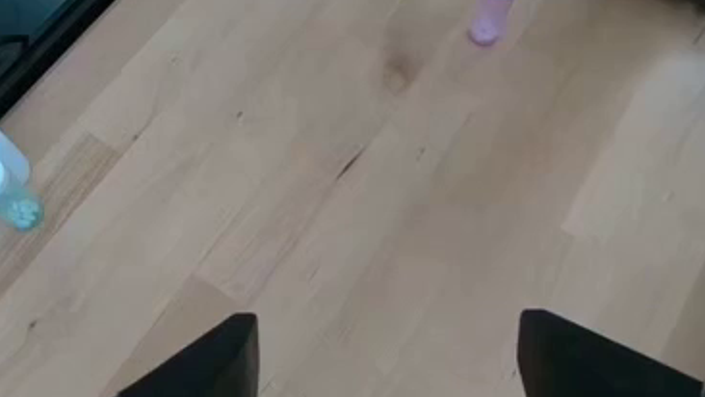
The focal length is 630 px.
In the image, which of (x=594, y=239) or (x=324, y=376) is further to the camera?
(x=594, y=239)

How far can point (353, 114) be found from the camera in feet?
1.522

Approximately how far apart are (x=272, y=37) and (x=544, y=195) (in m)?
0.237

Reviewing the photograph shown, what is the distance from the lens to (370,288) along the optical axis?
0.410m

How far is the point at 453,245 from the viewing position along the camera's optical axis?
42.4cm

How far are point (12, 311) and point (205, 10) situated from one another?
0.266 meters

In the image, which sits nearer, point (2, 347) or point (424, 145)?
point (2, 347)

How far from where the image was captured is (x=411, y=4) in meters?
0.507

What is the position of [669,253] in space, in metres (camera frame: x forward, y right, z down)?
(0.426, 0.216, 0.038)

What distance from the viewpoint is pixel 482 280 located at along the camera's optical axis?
41.4 centimetres

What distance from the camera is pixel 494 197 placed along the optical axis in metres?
0.440

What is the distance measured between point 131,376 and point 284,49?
0.866 feet

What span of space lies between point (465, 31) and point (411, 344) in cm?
25.1

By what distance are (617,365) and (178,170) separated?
1.289 feet

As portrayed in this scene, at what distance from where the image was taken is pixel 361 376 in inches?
15.16

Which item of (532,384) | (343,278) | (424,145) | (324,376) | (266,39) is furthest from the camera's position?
(266,39)

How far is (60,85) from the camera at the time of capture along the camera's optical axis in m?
0.467

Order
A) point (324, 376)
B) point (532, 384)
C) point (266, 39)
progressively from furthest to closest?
point (266, 39) → point (324, 376) → point (532, 384)

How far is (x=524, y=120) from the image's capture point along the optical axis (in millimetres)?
466

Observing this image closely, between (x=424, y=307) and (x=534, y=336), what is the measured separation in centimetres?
30.5

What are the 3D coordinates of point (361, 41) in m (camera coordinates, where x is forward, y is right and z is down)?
(0.491, 0.006, -0.121)

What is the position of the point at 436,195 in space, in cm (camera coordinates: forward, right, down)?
(43.9, 5.8, -0.2)
